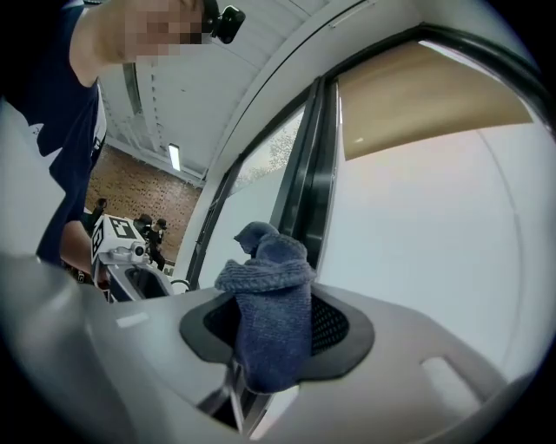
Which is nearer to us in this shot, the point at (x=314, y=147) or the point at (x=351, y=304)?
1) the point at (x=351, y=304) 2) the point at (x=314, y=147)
1) the point at (x=351, y=304)
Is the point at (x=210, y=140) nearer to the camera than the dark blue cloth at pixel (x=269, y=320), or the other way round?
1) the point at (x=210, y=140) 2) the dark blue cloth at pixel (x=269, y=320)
2) the dark blue cloth at pixel (x=269, y=320)
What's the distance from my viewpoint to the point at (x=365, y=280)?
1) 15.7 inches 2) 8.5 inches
2) 8.5 inches
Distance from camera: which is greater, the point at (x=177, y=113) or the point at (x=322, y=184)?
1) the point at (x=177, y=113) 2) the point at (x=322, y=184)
1) the point at (x=177, y=113)
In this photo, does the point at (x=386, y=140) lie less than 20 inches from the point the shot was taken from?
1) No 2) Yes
2) Yes
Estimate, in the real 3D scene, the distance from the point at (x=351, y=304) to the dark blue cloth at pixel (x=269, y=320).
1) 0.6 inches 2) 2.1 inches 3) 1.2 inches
2) 2.1 inches
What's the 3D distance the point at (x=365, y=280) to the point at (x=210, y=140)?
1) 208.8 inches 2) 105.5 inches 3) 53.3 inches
2) 105.5 inches
